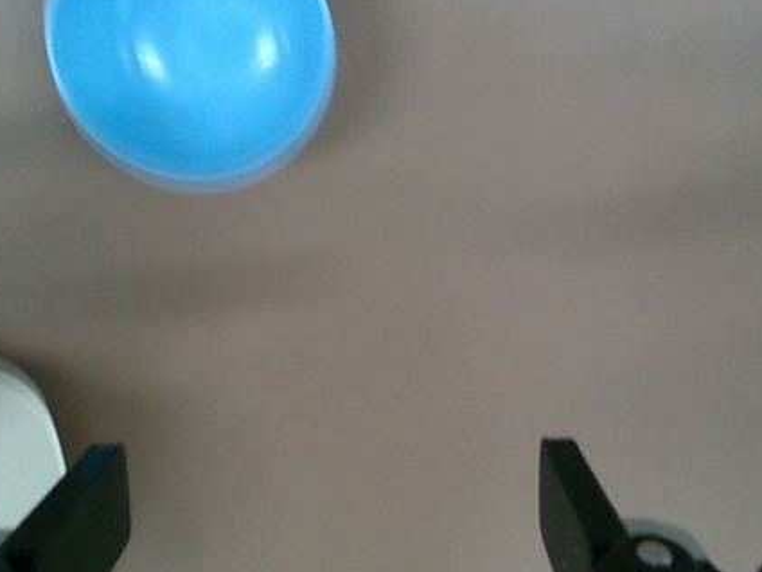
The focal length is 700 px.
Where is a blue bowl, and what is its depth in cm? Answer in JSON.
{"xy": [189, 35], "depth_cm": 37.3}
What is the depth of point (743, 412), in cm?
46.2
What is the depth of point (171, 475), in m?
0.45
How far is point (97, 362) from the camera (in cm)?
42.9
